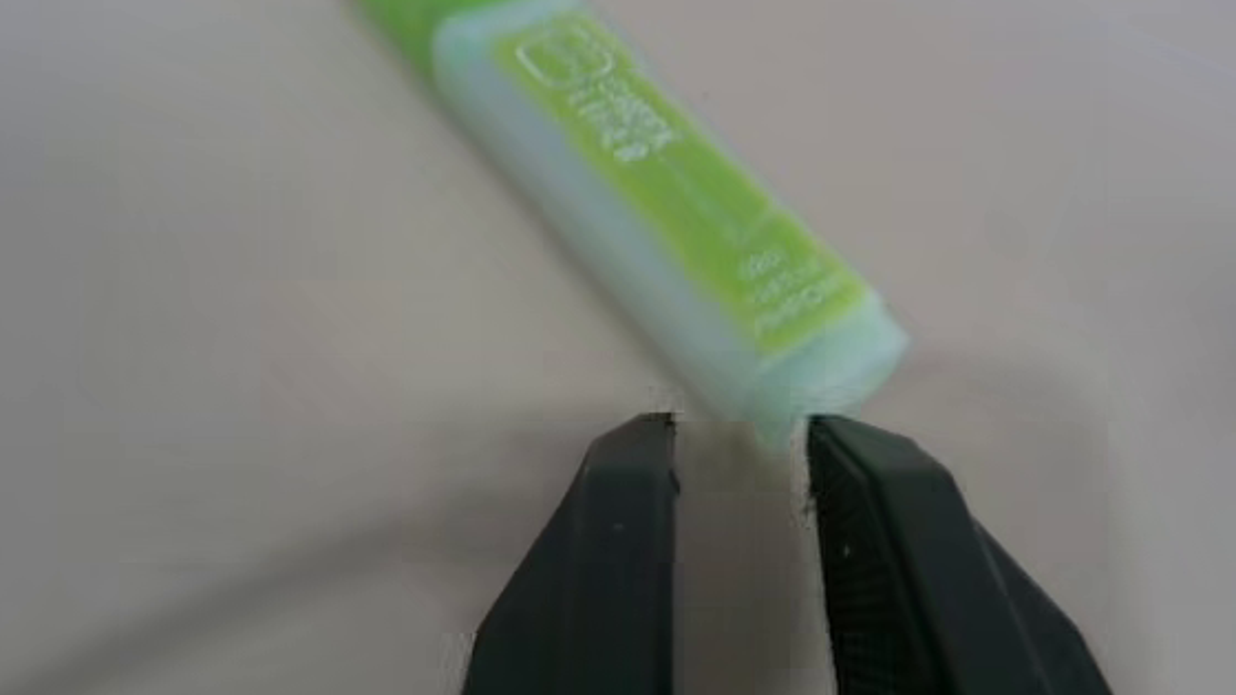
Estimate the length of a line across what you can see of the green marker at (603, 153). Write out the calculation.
Real size: about 2.4 cm
Edge pixels: (543, 214), (663, 94)
Apparent size = sqrt((663 - 543)^2 + (214 - 94)^2) = 170 px
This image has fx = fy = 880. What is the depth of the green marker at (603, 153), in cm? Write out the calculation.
Distance = focal length * real size / apparent size = 880 * 2.4 / 170 = 12.4 cm
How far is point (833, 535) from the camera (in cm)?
8.8
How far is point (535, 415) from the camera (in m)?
0.11
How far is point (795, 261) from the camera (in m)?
0.11
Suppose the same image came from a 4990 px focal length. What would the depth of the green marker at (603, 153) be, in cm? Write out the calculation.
Distance = focal length * real size / apparent size = 4990 * 2.4 / 170 = 70.4 cm
